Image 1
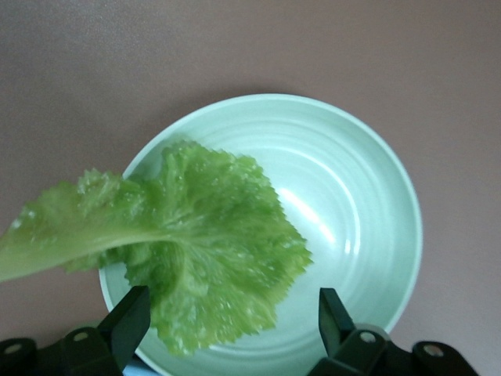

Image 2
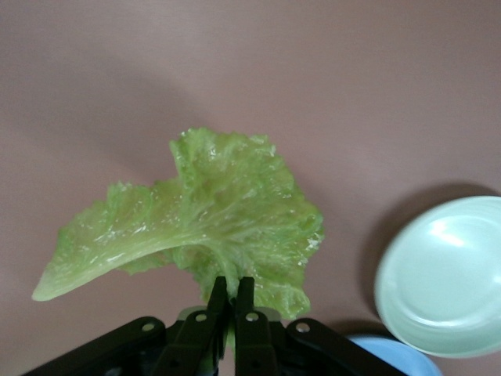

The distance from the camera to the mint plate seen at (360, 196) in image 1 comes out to 204 millimetres.
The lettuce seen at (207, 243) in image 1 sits 184 millimetres from the camera.
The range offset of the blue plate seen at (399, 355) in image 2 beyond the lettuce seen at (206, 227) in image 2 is 226 millimetres.
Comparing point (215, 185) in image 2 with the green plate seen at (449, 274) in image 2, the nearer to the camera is point (215, 185) in image 2.
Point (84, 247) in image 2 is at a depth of 139 millimetres.
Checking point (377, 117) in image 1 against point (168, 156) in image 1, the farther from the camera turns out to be point (377, 117) in image 1.
